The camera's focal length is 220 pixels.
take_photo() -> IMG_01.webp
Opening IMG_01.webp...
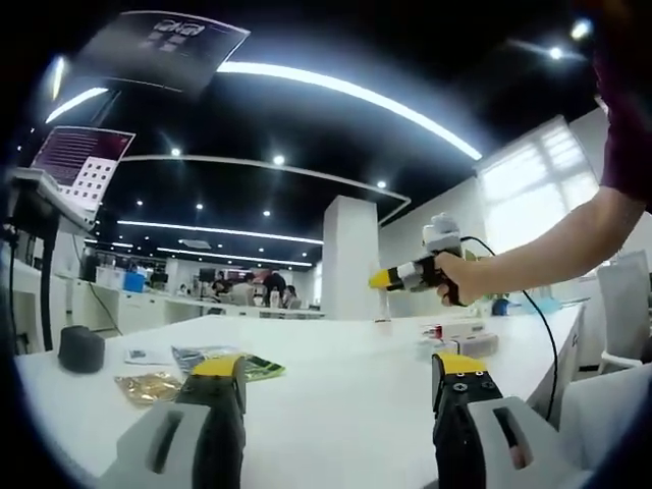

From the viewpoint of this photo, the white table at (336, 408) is fourteen centimetres away.
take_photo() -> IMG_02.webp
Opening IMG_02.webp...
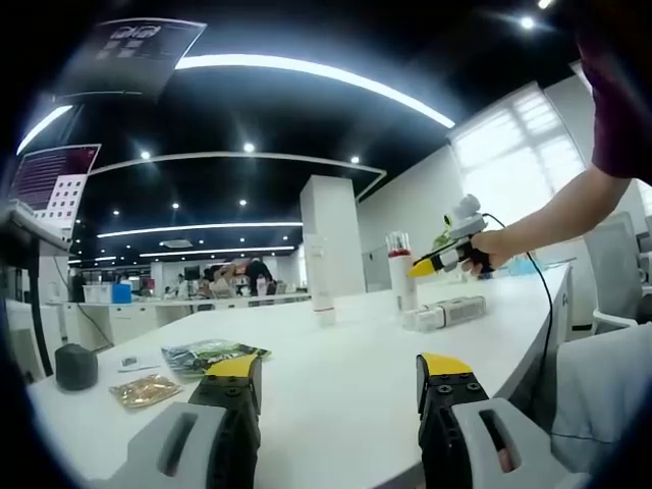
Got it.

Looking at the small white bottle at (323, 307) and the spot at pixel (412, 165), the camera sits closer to the small white bottle at (323, 307).
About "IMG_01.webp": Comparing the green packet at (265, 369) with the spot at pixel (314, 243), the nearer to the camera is the green packet at (265, 369).
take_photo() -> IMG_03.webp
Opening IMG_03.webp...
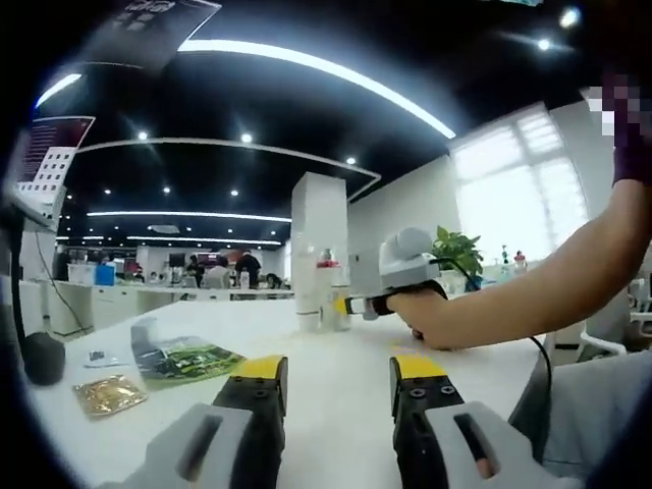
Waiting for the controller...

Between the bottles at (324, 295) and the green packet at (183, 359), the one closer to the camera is the green packet.
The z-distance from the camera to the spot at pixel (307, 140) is two hundred forty centimetres.
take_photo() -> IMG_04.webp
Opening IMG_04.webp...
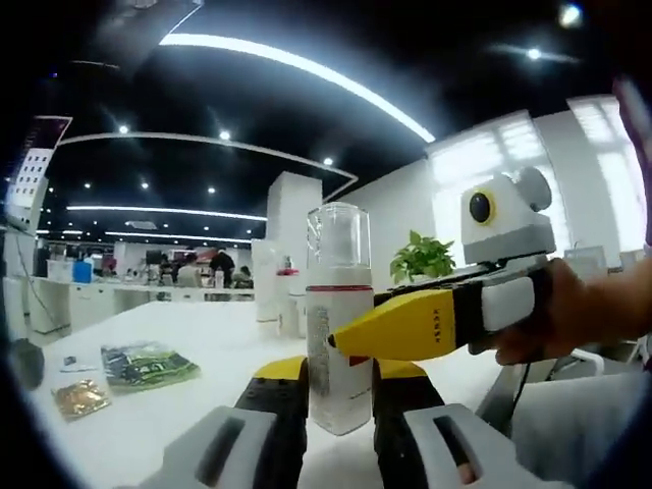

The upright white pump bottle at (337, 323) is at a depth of nine centimetres.
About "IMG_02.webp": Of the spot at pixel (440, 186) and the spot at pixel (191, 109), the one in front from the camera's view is the spot at pixel (191, 109).
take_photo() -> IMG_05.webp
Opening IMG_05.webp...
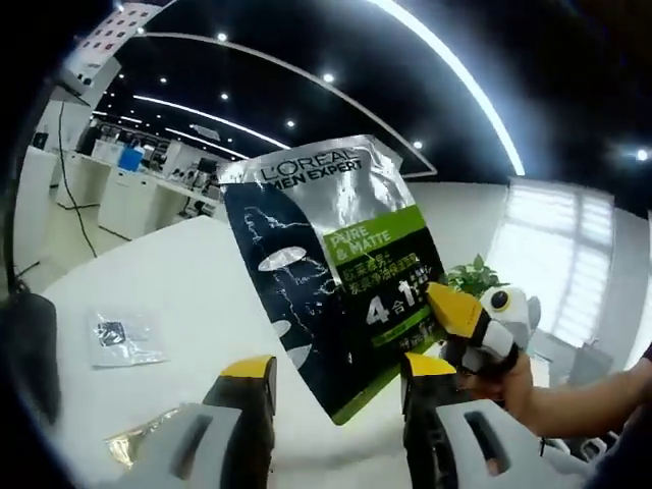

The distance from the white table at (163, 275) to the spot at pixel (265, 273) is twenty centimetres.
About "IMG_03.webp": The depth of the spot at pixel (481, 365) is fifteen centimetres.
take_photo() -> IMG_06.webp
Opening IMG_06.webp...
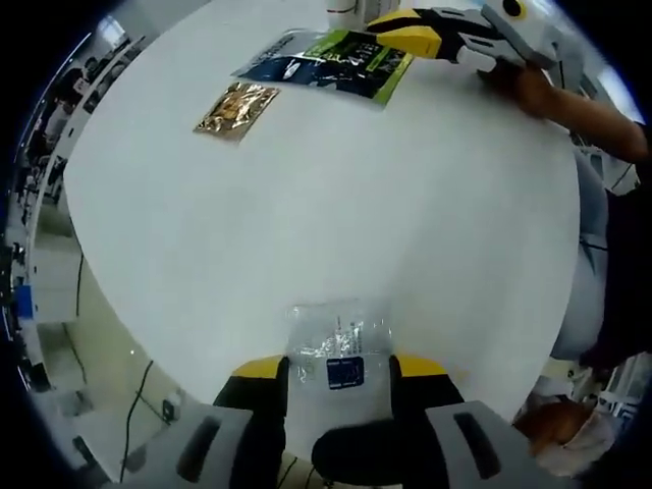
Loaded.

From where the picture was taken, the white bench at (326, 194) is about thirteen centimetres away.
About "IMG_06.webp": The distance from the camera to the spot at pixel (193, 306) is thirteen centimetres.
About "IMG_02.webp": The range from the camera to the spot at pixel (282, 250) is five hundred forty centimetres.
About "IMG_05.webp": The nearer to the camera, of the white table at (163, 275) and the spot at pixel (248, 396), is the spot at pixel (248, 396).
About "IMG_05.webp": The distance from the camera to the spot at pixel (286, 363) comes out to seventeen centimetres.
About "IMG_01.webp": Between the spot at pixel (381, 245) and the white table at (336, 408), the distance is four hundred forty-four centimetres.
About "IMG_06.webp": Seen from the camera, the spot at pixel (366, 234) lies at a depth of thirteen centimetres.
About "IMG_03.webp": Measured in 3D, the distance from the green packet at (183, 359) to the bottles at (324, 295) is twenty-five centimetres.
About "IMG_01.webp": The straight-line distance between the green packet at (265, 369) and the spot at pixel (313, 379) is six centimetres.
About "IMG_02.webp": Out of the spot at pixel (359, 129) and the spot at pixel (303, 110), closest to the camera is the spot at pixel (303, 110).
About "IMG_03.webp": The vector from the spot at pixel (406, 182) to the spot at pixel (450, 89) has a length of one hundred sixty-three centimetres.
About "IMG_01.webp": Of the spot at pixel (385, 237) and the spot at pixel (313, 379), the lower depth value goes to the spot at pixel (313, 379).
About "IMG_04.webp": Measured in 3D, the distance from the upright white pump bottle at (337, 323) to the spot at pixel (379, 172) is three hundred forty-one centimetres.
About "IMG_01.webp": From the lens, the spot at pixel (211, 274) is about four hundred forty-eight centimetres away.
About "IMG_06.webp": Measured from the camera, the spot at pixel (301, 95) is fourteen centimetres away.
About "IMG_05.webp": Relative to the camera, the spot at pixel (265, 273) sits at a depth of nine centimetres.
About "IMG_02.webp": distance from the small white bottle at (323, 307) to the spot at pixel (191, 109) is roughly two hundred sixty-one centimetres
